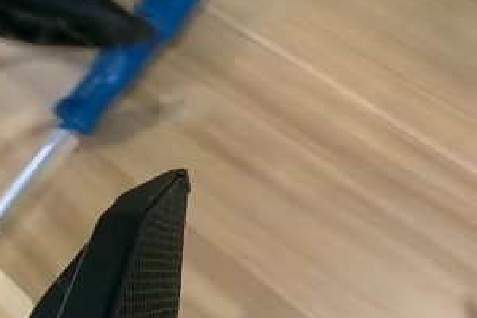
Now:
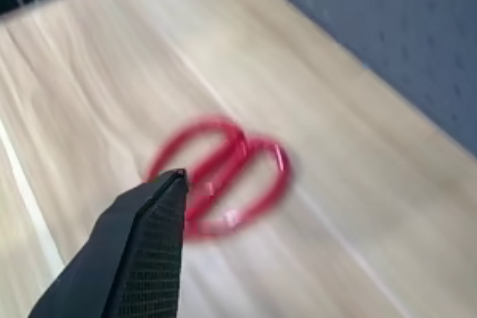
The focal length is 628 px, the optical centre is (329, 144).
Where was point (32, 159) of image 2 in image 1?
out of view
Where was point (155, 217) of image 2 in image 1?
on the gripper
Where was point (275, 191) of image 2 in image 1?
out of view
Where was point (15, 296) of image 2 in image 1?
out of view
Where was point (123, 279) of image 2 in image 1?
on the gripper
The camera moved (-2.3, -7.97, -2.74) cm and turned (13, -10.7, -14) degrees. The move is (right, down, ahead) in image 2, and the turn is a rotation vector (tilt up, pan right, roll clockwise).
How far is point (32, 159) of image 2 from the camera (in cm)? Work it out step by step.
In image 1: out of view, so can't triangulate
Depth by eye ≈ 41.1 cm
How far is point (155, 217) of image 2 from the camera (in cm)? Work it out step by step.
In image 1: it moves with the camera, so can't triangulate
Depth by eye ≈ 10.8 cm
